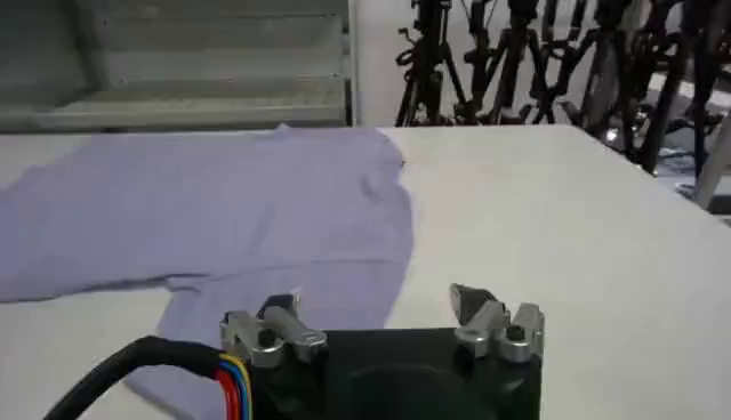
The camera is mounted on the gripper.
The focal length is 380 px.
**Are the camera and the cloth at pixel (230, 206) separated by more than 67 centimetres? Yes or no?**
No

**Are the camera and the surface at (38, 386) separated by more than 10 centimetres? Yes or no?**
Yes

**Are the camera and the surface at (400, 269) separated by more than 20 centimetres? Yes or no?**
Yes

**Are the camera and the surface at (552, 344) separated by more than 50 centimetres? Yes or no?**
No

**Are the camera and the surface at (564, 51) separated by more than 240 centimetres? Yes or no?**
No

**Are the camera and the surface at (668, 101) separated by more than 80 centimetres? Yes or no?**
Yes

